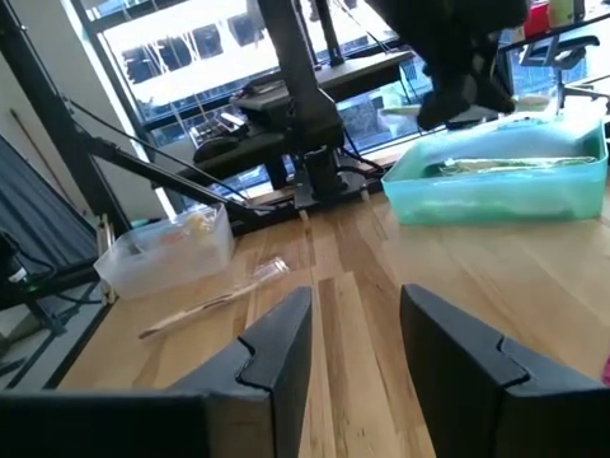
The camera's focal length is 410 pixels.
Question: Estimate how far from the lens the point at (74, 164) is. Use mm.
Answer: 651 mm

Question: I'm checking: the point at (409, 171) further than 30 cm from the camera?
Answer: Yes

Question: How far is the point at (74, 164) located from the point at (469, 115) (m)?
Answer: 0.579 m

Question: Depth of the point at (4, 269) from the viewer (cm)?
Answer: 74.9 cm

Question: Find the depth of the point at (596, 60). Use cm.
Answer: 333.4 cm

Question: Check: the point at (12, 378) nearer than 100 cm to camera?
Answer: No

